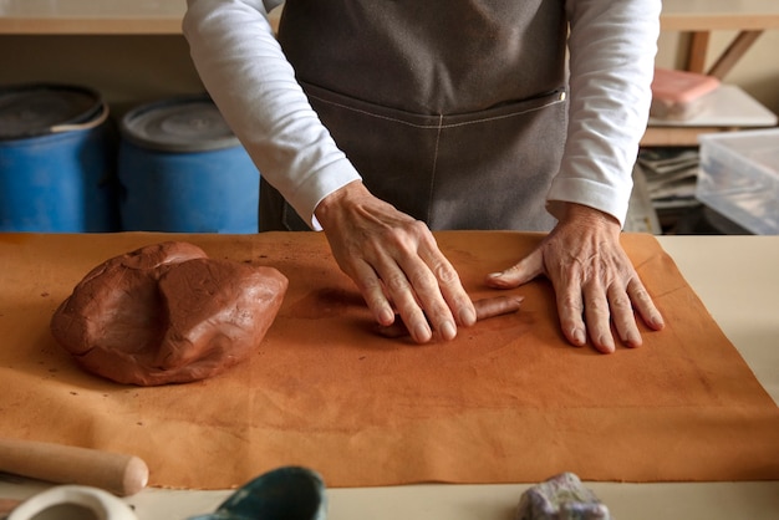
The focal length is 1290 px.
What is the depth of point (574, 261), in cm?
158.0
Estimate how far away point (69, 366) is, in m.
1.440
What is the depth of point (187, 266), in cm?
147.1
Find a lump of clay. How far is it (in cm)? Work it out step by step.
Location: (168, 315)
Edge pixels: (51, 330), (283, 297)
Apparent span = sqrt((283 - 51)^2 + (330 - 297)^2) = 234 px
Physical span ≈ 26.0 cm
Distance = focal length * physical span / apparent span = 1290 * 26.0 / 234 = 143.3 cm
